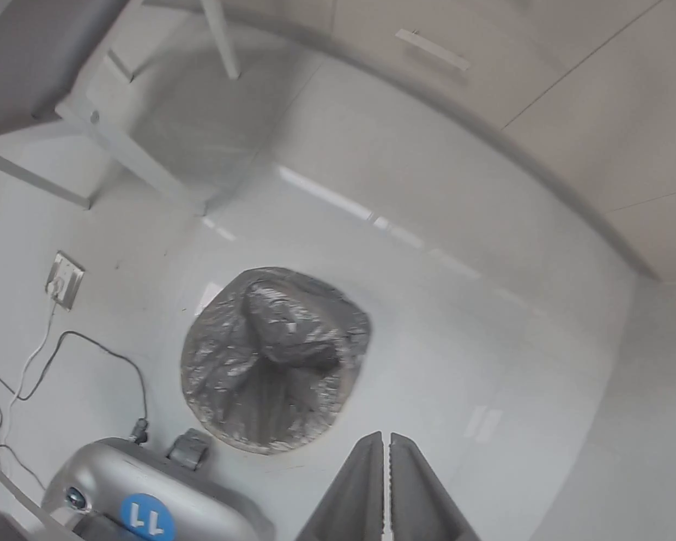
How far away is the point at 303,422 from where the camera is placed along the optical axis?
353 millimetres

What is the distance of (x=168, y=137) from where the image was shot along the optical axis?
0.61 meters

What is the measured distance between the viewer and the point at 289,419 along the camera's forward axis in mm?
367

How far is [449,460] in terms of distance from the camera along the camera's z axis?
23.17 inches

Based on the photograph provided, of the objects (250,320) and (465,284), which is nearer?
(250,320)

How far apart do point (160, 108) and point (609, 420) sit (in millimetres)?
1592

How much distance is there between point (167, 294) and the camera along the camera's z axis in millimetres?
578

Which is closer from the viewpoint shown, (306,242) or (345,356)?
(345,356)

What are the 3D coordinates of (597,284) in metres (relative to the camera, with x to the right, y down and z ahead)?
(0.805, 0.031, 0.657)

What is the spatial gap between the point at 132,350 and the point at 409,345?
0.63 meters

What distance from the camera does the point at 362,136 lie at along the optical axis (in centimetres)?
63.9

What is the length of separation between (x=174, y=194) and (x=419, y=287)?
1.747 ft

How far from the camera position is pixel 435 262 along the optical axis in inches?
24.68

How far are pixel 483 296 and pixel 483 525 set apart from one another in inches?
27.67

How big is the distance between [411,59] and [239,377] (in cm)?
67.2

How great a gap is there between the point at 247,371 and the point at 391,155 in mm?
551

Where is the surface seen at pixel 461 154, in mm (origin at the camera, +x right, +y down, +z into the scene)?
(310, -305, 654)

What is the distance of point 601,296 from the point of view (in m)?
0.66

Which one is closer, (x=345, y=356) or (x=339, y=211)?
(x=345, y=356)

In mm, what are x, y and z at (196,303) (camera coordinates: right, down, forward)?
(-307, 67, 582)

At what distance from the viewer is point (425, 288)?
62.1cm
